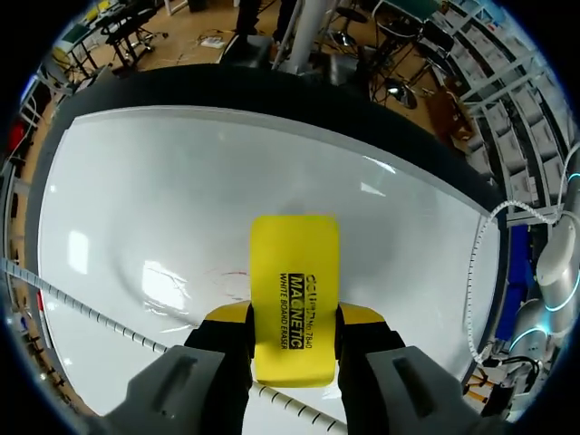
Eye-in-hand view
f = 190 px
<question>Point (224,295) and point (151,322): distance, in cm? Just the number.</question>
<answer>8.4</answer>
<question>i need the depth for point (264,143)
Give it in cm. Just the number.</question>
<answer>15.8</answer>
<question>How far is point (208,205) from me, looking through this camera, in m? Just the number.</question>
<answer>0.144</answer>
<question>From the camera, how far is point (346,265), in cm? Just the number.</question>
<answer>16.0</answer>
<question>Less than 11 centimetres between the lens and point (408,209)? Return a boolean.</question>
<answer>False</answer>
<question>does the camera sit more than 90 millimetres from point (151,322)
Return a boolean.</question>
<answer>True</answer>
